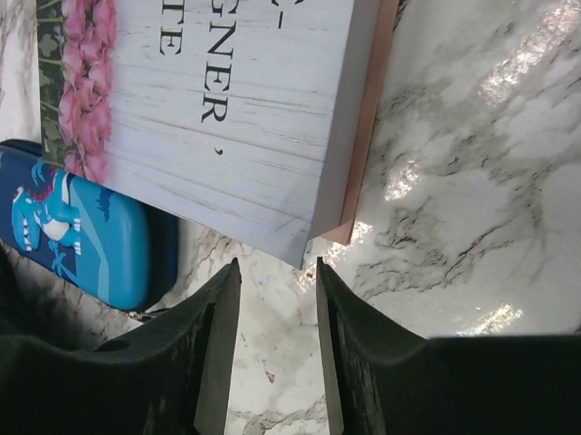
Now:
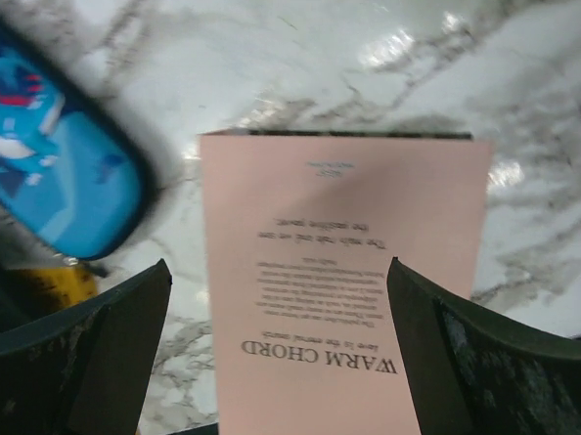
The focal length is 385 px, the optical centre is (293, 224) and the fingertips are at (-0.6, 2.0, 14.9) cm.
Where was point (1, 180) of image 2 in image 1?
[66, 263]
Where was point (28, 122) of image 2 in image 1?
[56, 200]
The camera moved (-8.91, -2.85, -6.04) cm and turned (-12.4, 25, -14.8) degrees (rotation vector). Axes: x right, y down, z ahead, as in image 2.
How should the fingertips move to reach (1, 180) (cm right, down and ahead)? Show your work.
In image 1: (66, 263)
Lens distortion: small
Without the rotation = (66, 263) rotated by (12.4, -25, 14.8) degrees = (-269, 54)
Parallax in x = -269 − 1 = -270 px
Pixels from centre = -269 − 293 = -562 px
Depth = (focal length × move right − pixels from centre × move ahead) / parallax = (385 × (-8.91) − (-562) × (-6.04)) / (-270) = (-3430.35 − 3394.48) / (-270) = -6824.83 / (-270) = 25.3 cm
Right of the camera ≈ -19.5 cm
Down from the camera ≈ -2.9 cm
Offset = (right, down, depth) − fingertips = (-19.5, -2.9, 25.3) − (-0.6, 2.0, 14.9) = (-18.9, -4.9, 10.4) cm
Between the fingers? no
